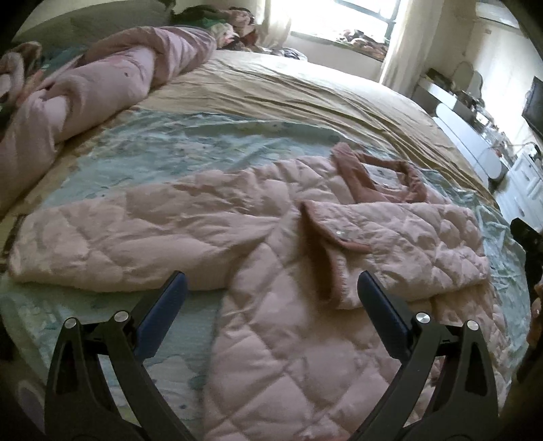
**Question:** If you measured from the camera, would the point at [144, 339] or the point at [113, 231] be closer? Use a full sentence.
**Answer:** Between the point at [113, 231] and the point at [144, 339], the nearer to the camera turns out to be the point at [144, 339].

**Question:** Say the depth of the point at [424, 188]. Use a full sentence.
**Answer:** In this image, the depth of the point at [424, 188] is roughly 37.2 centimeters.

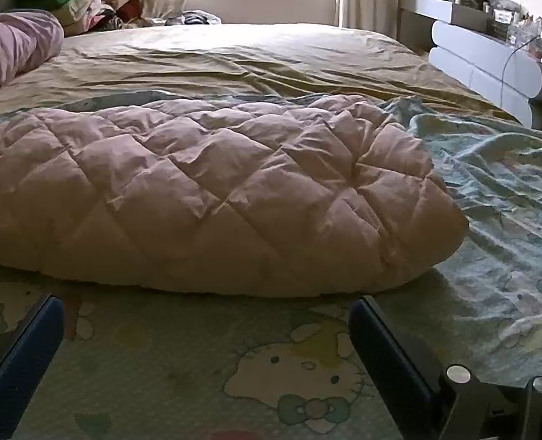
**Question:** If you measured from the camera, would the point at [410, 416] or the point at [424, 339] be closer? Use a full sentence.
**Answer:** Between the point at [424, 339] and the point at [410, 416], the nearer to the camera turns out to be the point at [410, 416].

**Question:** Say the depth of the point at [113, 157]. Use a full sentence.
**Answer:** In this image, the depth of the point at [113, 157] is roughly 27.6 centimeters.

